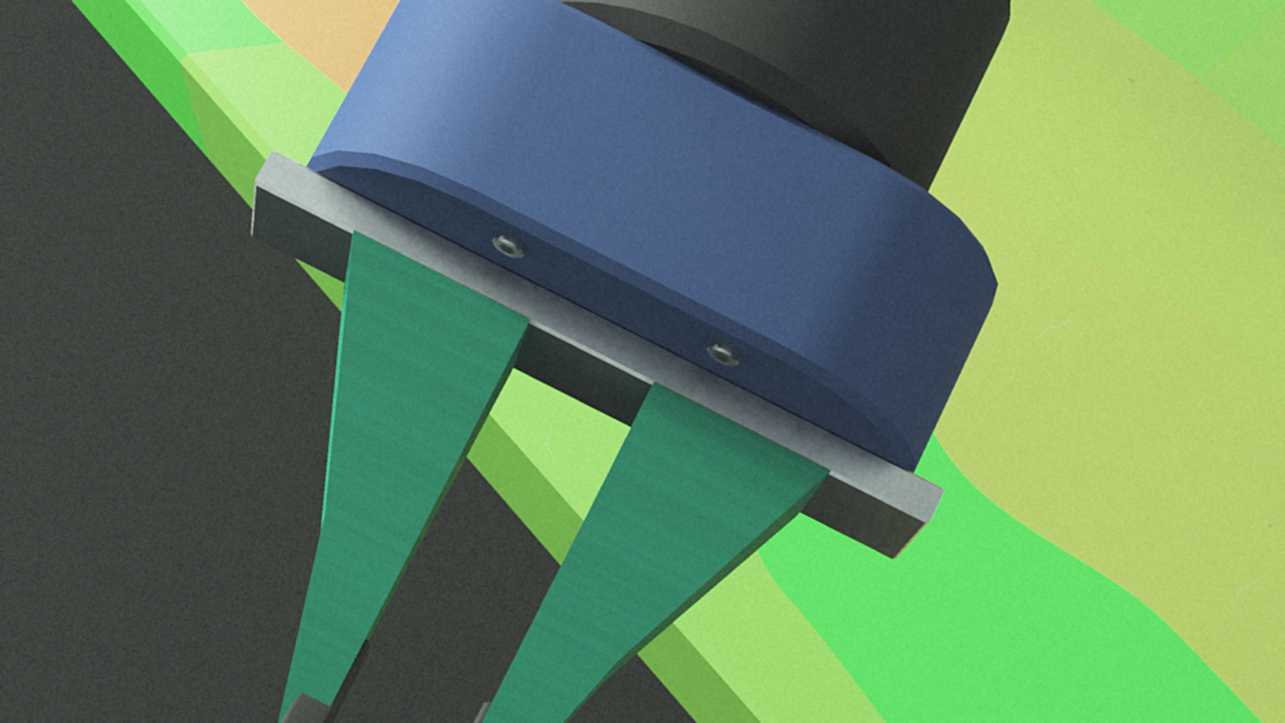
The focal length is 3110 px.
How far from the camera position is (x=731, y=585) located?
24.45 inches

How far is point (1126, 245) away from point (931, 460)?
0.074 metres

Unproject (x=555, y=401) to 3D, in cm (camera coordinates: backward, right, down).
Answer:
(-64.9, -1.8, 0.8)

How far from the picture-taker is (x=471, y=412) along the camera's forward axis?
443 millimetres

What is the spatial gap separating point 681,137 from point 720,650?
193 millimetres

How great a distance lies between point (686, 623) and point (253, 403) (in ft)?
3.100

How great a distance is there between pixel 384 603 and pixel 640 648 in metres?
0.039

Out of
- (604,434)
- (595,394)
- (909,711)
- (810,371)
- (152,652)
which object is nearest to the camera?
(810,371)

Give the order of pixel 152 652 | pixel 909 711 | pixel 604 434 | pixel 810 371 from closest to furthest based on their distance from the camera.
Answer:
pixel 810 371 < pixel 909 711 < pixel 604 434 < pixel 152 652

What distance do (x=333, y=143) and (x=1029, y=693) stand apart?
0.222m

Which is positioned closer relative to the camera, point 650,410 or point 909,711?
point 650,410

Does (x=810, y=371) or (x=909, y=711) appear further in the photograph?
(x=909, y=711)

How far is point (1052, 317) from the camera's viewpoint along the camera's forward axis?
0.664m

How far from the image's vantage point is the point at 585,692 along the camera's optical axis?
0.437 metres

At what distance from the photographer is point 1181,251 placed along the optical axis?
676 mm

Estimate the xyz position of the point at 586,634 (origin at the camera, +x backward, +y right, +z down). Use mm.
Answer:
(-439, -8, 39)

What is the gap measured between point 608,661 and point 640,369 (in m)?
0.043

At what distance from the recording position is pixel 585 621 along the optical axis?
0.439 meters

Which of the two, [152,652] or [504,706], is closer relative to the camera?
[504,706]

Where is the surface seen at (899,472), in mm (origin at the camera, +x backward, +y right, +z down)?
(-449, 37, 16)

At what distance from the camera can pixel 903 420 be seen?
44.2 cm

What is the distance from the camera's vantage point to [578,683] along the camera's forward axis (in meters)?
0.438

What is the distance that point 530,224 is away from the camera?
1.423 feet
